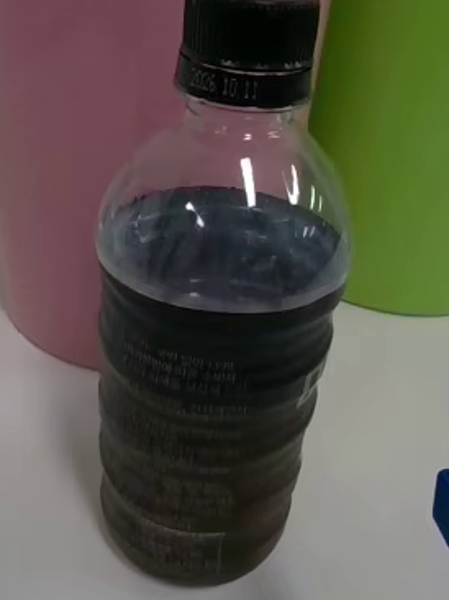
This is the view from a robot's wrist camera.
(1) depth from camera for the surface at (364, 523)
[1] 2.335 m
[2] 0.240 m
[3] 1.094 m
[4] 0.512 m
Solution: [2]
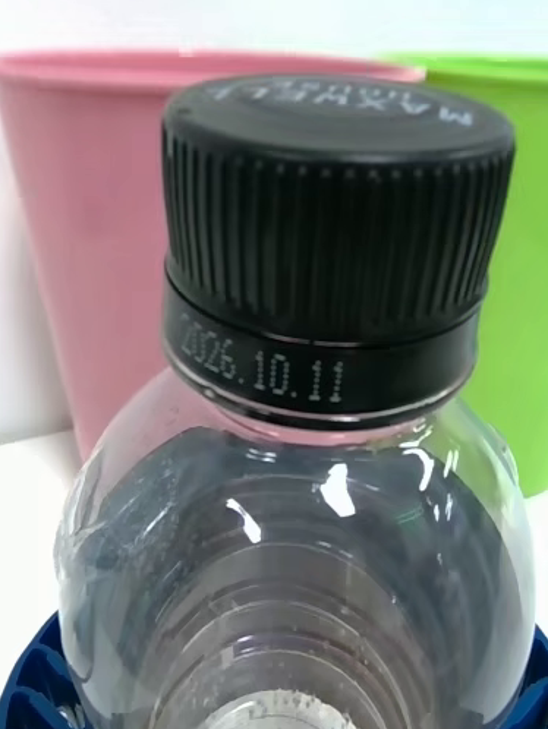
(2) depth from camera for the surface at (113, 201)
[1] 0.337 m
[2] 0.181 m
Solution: [2]
